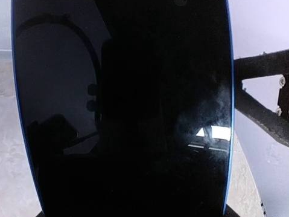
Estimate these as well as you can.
Give the 3D distance separating the blue-edged phone located at (120, 114) and the surface at (281, 210). Give it in centimetres. Roughly is fine. Number only.
Answer: 69
Need the closer of the surface at (281, 210) and the blue-edged phone located at (120, 114) to the camera.
Answer: blue-edged phone located at (120, 114)
Depth check: is the surface at (163, 130) in front of the surface at (286, 30) from the camera's point of view?
Answer: Yes
Which one is closer up, the surface at (222, 22) or the surface at (237, 39)?
Answer: surface at (222, 22)
Tell me the distance from the viewpoint to the surface at (198, 112). Give it in centimetres. Roughly is fine. Number only.
Answer: 7
depth of the surface at (30, 67)
Give it in centimetres. Roughly is fine. Number only.
Answer: 6
How far is it from the surface at (286, 30) over to the surface at (198, 112)? Give it in centimetres. Roughly is fine. Number only.
Answer: 54
